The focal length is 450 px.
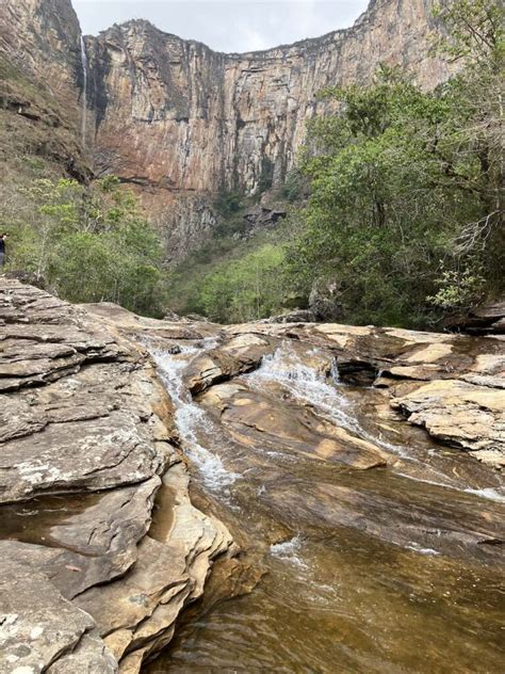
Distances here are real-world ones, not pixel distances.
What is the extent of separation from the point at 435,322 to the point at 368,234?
5.07m

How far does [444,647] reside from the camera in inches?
163

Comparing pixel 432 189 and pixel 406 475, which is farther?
pixel 432 189

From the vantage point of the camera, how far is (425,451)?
368 inches

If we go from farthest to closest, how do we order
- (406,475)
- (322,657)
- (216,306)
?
(216,306) → (406,475) → (322,657)

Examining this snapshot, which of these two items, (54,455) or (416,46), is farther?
(416,46)

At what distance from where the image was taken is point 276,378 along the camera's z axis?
13.6 m

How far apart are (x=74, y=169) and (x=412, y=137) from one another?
2239 inches

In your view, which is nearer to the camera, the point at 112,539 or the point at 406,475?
the point at 112,539

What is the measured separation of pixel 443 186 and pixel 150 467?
1628 cm

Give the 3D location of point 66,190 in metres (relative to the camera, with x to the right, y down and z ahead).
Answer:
(-17.12, -13.49, 41.31)

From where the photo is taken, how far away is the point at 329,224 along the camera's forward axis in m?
22.2

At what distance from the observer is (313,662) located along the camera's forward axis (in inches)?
151

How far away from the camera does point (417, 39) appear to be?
75625 millimetres

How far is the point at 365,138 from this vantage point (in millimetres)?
23281

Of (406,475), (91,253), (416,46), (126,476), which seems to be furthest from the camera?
(416,46)

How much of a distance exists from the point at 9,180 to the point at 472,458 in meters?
46.2

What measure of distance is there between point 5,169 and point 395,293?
42.4 meters

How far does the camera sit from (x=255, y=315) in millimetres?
50406

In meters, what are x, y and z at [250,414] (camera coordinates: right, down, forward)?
(-0.04, 1.76, 10.22)

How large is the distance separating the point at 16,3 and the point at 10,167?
49540mm

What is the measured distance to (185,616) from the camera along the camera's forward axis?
4.18m

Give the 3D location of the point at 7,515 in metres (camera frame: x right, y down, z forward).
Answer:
(-2.53, 1.85, 4.64)
